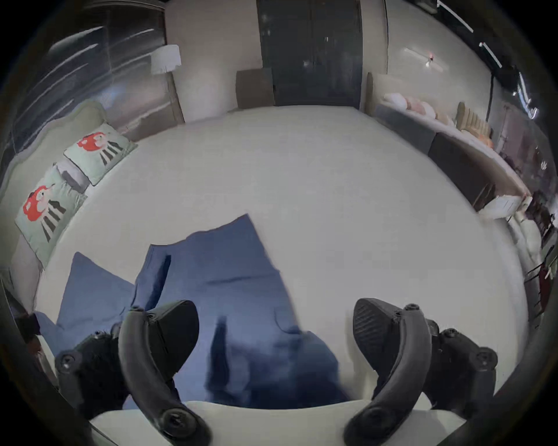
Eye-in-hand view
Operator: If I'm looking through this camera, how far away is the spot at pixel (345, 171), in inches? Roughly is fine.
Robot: 12 in
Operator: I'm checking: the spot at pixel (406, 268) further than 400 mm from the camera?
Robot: no
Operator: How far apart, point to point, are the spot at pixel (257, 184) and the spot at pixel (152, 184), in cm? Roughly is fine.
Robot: 30 cm
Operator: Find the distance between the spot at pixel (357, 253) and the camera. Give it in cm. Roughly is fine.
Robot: 19 cm
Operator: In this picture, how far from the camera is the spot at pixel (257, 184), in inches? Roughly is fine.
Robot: 11 in
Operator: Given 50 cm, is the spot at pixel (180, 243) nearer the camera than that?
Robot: yes
